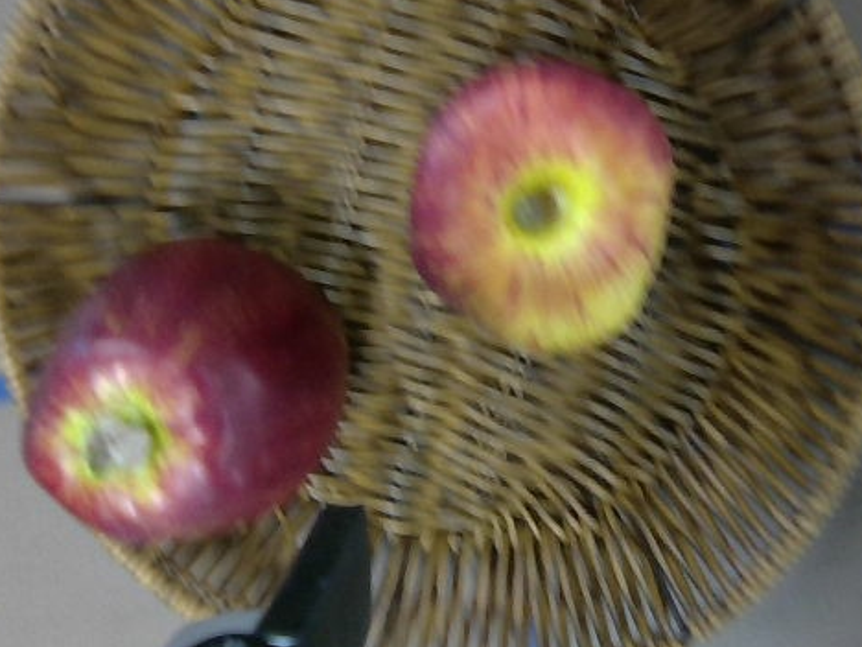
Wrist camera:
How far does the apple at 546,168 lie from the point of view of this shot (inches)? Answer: Roughly 7.7 inches from the viewpoint.
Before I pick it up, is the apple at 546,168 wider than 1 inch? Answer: Yes
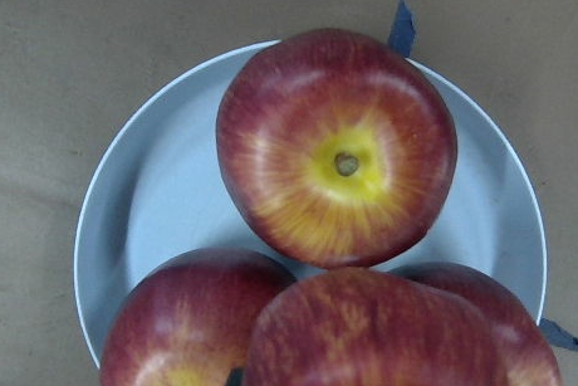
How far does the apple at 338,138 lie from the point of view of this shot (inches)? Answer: Roughly 6.6 inches from the viewpoint.
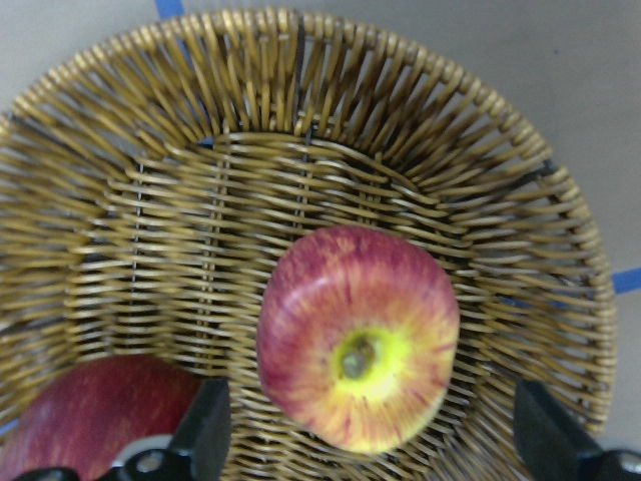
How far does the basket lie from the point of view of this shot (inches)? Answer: Roughly 7.1 inches from the viewpoint.
